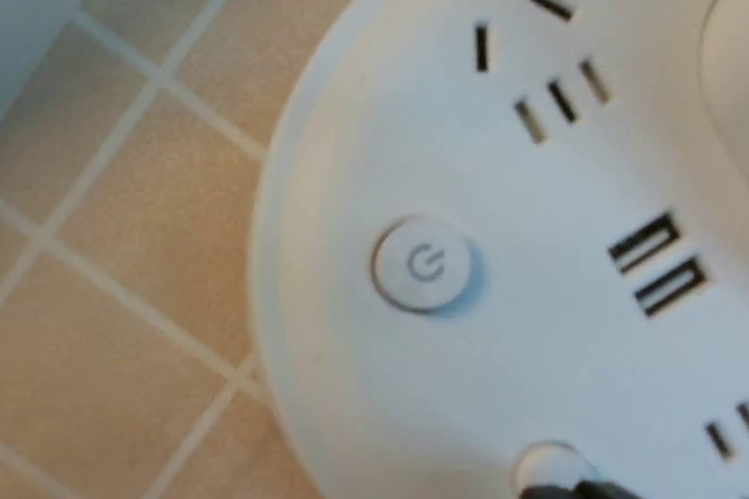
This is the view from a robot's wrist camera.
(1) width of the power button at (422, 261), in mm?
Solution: about 16 millimetres
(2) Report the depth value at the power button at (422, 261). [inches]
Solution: about 5.1 inches
